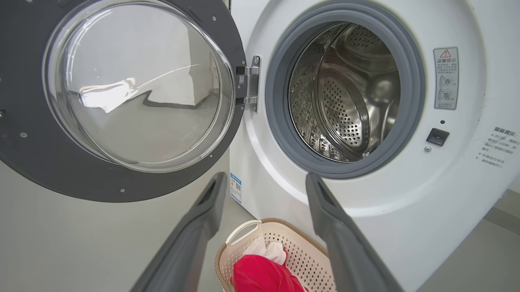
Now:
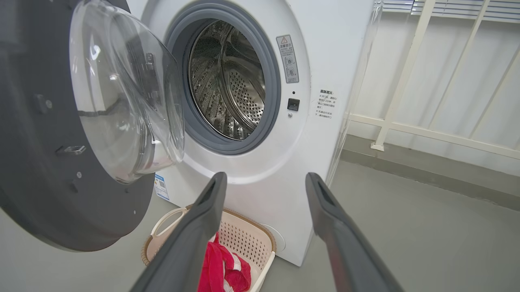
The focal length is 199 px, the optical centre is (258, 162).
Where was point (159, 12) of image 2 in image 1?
[278, 13]
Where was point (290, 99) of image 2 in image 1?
[434, 130]
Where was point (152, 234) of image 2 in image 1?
[226, 242]
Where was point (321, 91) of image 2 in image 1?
[495, 128]
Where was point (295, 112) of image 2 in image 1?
[437, 147]
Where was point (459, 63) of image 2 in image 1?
out of view
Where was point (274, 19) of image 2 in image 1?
[438, 26]
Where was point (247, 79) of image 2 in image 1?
[346, 89]
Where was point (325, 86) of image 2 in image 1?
[504, 123]
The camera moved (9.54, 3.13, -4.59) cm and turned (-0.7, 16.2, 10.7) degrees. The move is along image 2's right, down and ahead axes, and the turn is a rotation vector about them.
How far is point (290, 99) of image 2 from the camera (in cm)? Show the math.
Match in image 1: (434, 130)
Lens distortion: too large to triangulate
Depth by eye ~ 39.1 cm
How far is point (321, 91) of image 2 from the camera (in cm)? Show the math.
Match in image 1: (495, 128)
Lens distortion: too large to triangulate
Depth by eye ~ 34.1 cm
